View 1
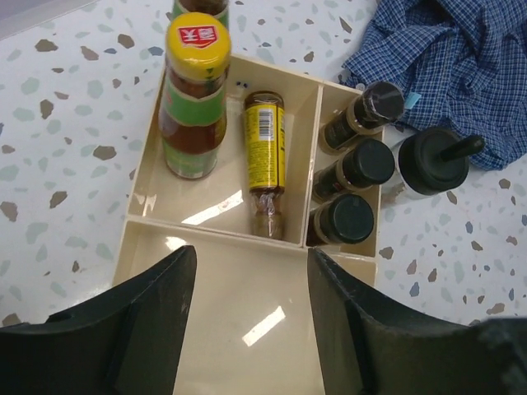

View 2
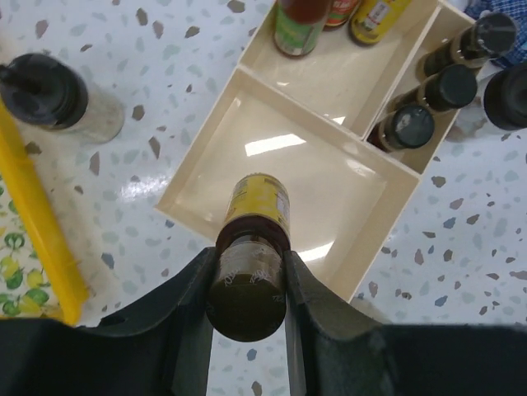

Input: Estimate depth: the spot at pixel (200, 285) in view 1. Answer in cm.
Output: 32.4
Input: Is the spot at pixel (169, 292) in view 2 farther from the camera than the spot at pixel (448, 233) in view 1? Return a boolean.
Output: False
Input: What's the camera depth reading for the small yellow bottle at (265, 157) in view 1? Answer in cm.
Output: 32.2
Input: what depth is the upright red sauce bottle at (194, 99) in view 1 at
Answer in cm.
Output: 18.8
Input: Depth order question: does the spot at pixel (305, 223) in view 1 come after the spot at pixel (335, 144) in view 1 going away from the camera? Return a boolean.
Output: False
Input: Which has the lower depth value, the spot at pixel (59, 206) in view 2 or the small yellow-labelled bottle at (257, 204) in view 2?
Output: small yellow-labelled bottle at (257, 204) in view 2
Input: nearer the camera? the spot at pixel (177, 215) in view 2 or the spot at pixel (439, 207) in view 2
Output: spot at pixel (177, 215) in view 2
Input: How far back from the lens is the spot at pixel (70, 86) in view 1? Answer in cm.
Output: 32.5
